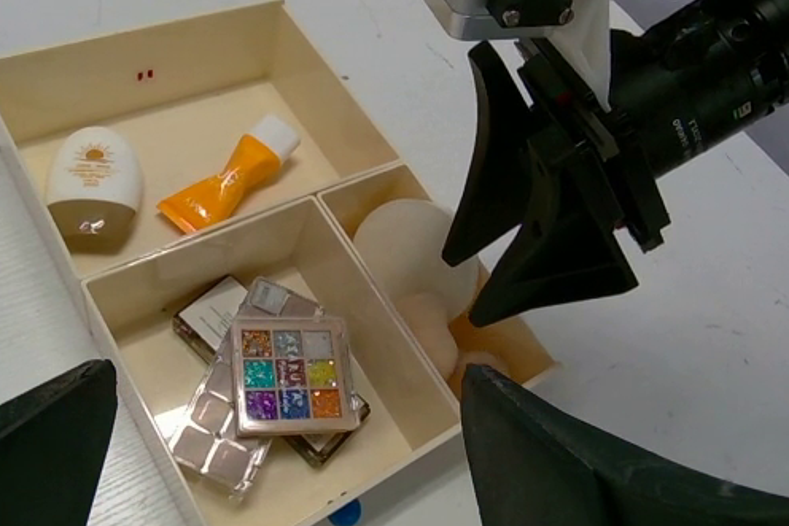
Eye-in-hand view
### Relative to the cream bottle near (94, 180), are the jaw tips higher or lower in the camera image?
lower

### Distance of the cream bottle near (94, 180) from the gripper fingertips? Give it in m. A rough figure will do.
0.31 m

